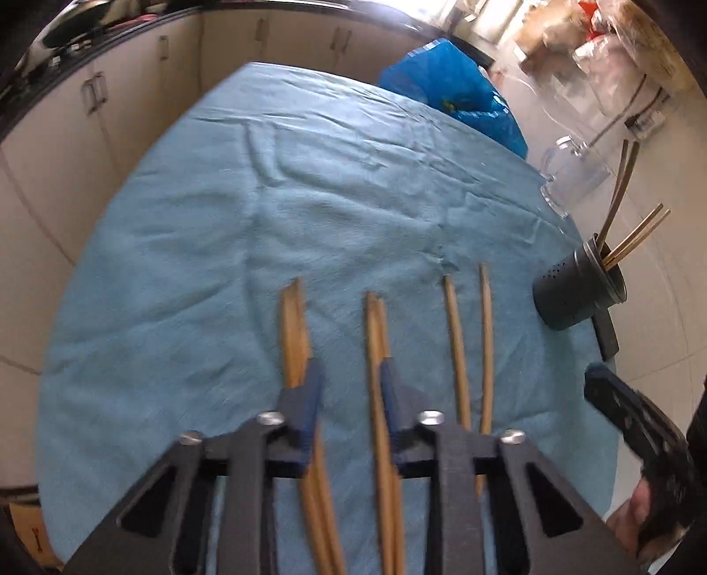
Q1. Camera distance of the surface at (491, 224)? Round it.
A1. 0.29 meters

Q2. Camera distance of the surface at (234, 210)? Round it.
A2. 0.19 meters

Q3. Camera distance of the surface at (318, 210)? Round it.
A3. 0.22 meters

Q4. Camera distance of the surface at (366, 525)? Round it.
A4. 0.13 meters

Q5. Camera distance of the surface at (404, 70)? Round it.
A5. 0.48 meters

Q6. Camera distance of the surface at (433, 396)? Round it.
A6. 0.18 meters

